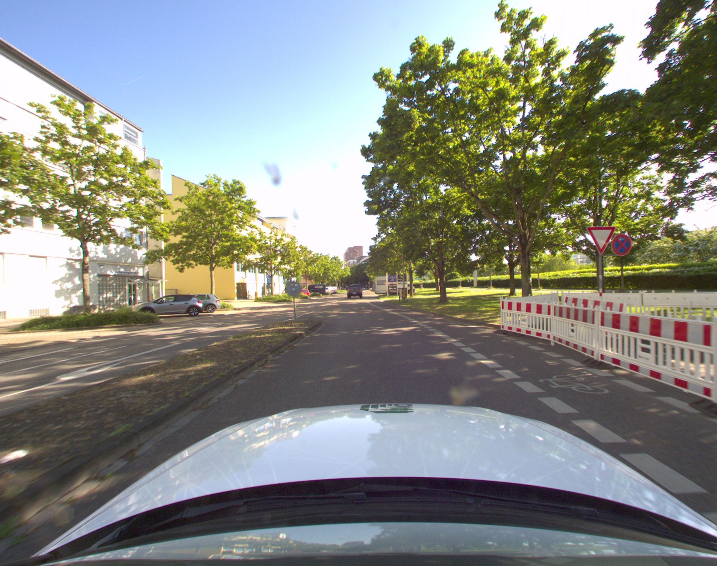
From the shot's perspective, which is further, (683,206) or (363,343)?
(683,206)

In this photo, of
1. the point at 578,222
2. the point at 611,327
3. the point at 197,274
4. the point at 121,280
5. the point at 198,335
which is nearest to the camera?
the point at 611,327

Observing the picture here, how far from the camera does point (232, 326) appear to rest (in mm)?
14783

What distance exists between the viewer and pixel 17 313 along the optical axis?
20152 mm

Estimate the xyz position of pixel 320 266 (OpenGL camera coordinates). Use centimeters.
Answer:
(-729, 330, -6496)

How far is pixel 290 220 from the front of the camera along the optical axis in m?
80.0

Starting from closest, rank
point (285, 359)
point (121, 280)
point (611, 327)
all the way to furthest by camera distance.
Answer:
point (611, 327), point (285, 359), point (121, 280)

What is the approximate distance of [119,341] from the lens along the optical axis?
1182cm

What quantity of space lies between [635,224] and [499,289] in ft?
74.6

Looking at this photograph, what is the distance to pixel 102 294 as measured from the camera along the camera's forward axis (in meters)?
26.0

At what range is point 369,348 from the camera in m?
7.86

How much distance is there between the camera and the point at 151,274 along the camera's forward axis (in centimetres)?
3228

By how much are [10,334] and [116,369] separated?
12.6 meters

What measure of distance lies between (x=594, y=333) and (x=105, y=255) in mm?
31395

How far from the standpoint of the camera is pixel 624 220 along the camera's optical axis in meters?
21.9

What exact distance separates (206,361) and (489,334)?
7710 mm

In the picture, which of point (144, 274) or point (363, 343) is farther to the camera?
point (144, 274)

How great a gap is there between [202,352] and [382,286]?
130 ft

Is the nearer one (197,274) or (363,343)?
(363,343)

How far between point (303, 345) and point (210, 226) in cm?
2293

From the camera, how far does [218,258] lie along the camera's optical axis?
92.0 feet

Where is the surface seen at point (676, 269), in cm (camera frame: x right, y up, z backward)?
(3247, 135, -3026)

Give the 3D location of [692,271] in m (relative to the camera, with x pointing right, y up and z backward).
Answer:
(32.07, 1.05, -28.41)
